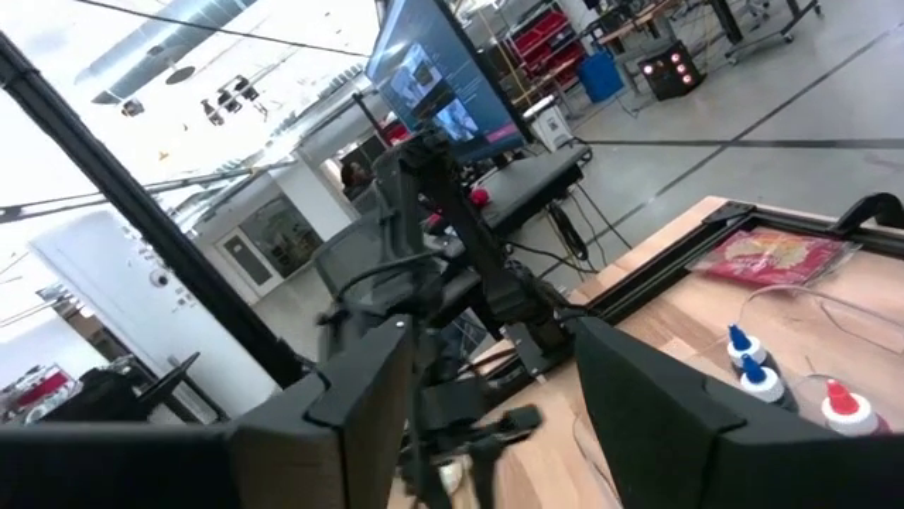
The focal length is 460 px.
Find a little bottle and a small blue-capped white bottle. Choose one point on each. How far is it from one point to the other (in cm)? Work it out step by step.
Little bottle: at (760, 382), depth ~ 37.4 cm
Small blue-capped white bottle: at (745, 345), depth ~ 40.9 cm
Difference across the image ~ 2.5 cm
Depth difference = 40.9 - 37.4 = 3.5 cm
Distance = sqrt(difference across the image**2 + depth difference**2) = sqrt(2.5**2 + 3.5**2) = 4.3 cm
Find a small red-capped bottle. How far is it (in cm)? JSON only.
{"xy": [852, 417], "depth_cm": 31.1}
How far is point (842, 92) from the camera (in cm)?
275.7
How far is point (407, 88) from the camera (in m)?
1.299
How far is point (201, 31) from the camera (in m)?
3.384
